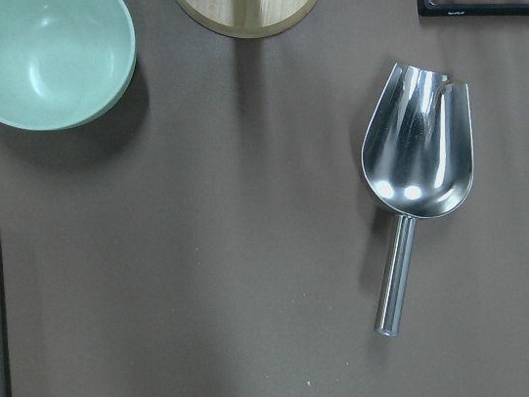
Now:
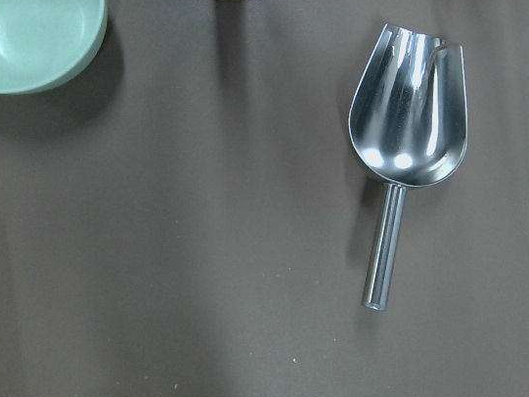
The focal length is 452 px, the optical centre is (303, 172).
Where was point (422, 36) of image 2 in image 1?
[430, 73]
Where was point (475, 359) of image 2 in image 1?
[482, 383]
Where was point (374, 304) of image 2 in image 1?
[386, 331]
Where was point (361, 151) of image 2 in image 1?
[373, 182]
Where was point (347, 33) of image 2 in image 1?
[359, 70]
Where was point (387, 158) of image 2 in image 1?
[397, 190]
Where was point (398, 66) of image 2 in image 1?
[407, 101]
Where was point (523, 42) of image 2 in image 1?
[525, 78]
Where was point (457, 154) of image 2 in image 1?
[463, 186]
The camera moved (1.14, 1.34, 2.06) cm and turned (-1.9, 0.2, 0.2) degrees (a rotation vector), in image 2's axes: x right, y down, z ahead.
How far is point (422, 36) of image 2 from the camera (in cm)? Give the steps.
In image 1: (430, 73)
Lens distortion: small
With the camera's turn undone = (430, 73) rotated by (1.9, -0.2, -0.2) degrees = (429, 57)
Shift in y = 57 - 36 = 21 px
Pixels from centre = 57 - 172 = -115 px
Depth = (focal length × move down - pixels from centre × move ahead) / shift = (452 × 1.34 - (-115) × 2.06) / 21 = (605.68 - (-236.9)) / 21 = 842.58 / 21 = 40.1 cm
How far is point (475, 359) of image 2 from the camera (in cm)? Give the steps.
In image 1: (482, 383)
Lens distortion: small
With the camera's turn undone = (482, 383) rotated by (1.9, -0.2, -0.2) degrees = (478, 364)
Shift in y = 364 - 359 = 5 px, too small to triangulate
Depth ≈ 38.6 cm
